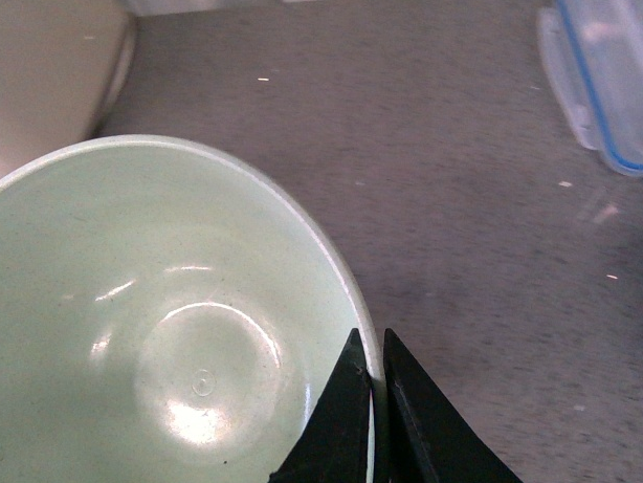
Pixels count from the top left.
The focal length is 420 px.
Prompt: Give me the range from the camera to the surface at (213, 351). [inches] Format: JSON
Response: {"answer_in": 5.7}

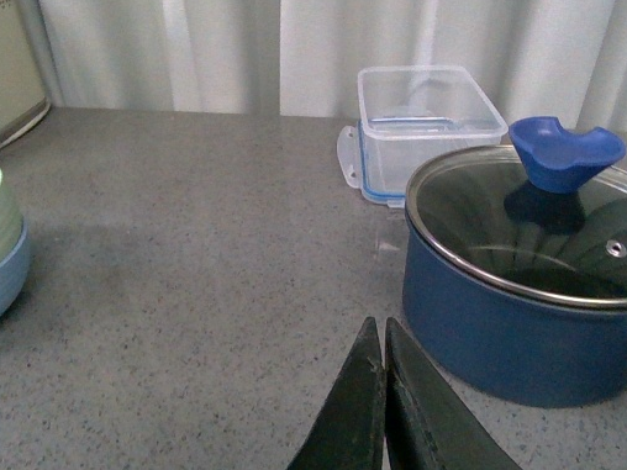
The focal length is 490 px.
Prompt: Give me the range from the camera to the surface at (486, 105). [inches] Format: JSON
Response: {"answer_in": 19.4}

